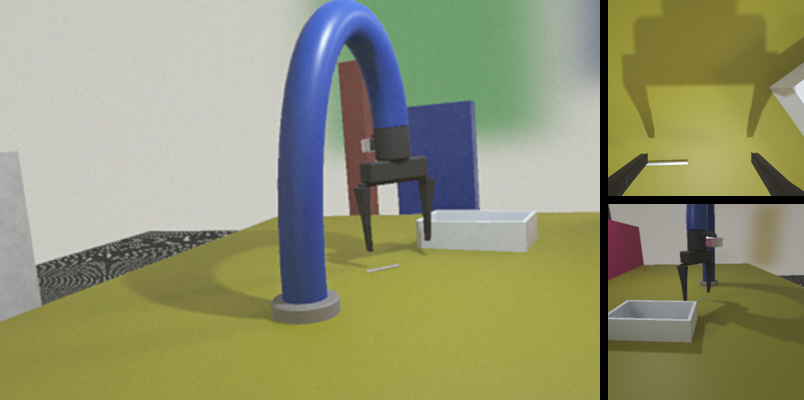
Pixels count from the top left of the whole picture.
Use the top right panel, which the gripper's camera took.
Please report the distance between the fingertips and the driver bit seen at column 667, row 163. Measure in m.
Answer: about 0.051 meters
